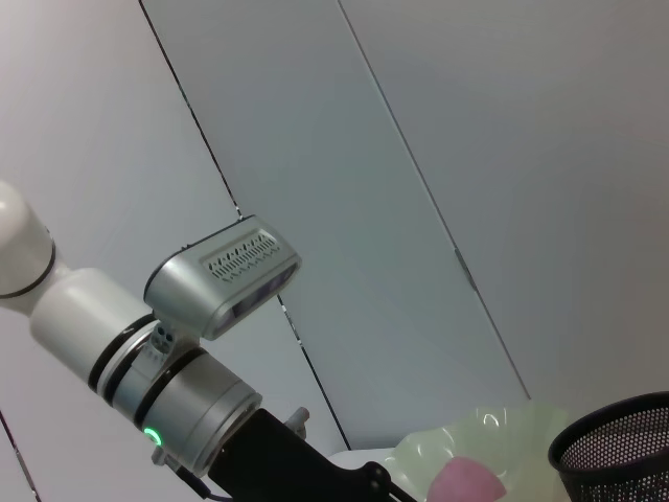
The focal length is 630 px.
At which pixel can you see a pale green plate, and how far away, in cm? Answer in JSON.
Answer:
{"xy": [523, 429], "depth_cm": 58.9}

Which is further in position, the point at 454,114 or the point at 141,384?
the point at 454,114

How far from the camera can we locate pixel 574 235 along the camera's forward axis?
0.539 m

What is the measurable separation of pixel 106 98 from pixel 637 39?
2.399ft

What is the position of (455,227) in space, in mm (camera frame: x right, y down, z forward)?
(115, -25, 641)

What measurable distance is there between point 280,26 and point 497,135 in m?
0.321

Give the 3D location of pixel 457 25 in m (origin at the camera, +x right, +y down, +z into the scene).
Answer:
(0.101, -0.198, 0.556)

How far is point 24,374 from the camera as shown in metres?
0.789

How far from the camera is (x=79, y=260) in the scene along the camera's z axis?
2.798 ft

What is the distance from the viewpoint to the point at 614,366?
0.556 metres

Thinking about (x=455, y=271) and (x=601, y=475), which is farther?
(x=455, y=271)

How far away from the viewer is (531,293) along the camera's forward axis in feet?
1.954

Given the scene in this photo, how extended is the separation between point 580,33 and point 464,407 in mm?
426

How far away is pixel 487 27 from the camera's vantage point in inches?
21.00

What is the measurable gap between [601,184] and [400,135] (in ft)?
0.717

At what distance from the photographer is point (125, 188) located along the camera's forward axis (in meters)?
0.906

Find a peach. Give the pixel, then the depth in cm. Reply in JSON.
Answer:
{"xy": [467, 484], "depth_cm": 50.5}

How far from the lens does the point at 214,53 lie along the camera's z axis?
0.878 metres

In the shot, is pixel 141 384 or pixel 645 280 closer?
pixel 141 384
